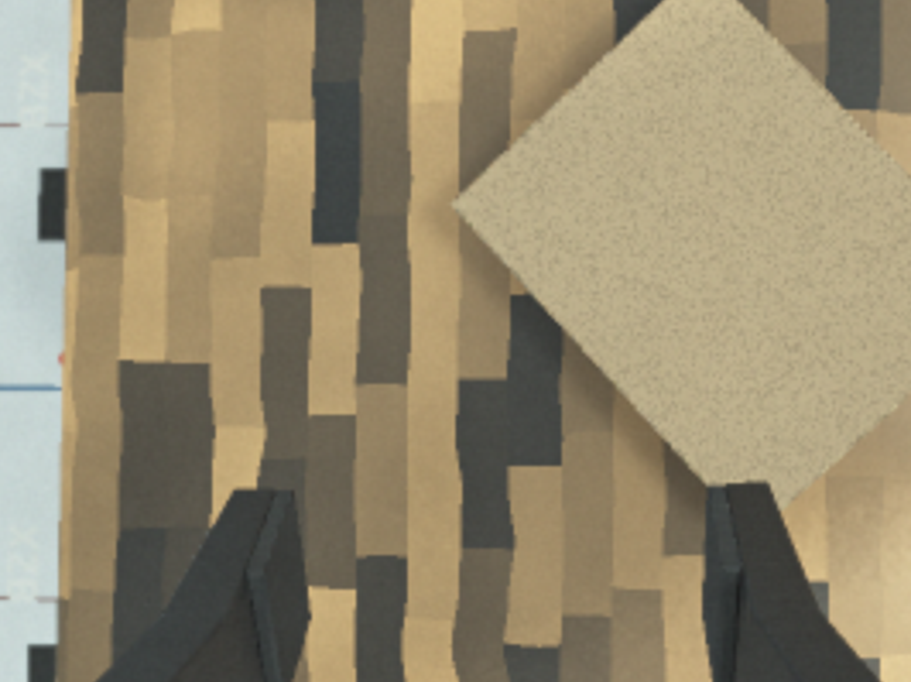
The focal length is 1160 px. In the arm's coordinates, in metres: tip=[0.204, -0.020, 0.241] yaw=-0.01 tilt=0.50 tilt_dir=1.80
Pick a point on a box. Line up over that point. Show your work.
Box: at (734, 245)
Where the gripper would land: (610, 443)
Offset right in the picture ~ 0.032 m
Offset up in the picture ~ 0.048 m
Picture right, in the arm's axes = (cos(yaw), sin(yaw)) = (cos(-0.01), sin(-0.01)) = (1.000, -0.010)
Picture up, in the arm's axes = (-sin(yaw), cos(yaw)) = (0.010, 1.000)
Move = offset right * picture right + offset up * picture up = 0.032 * (1.000, -0.010) + 0.048 * (0.010, 1.000) = (0.032, 0.048) m
Target = tip + move = (0.204, -0.020) + (0.032, 0.048) = (0.236, 0.028) m
Length of the move = sqrt(0.032**2 + 0.048**2) = 0.058 m
Lined up already (within 0.02 m)? 0.058 >= 0.02, so no
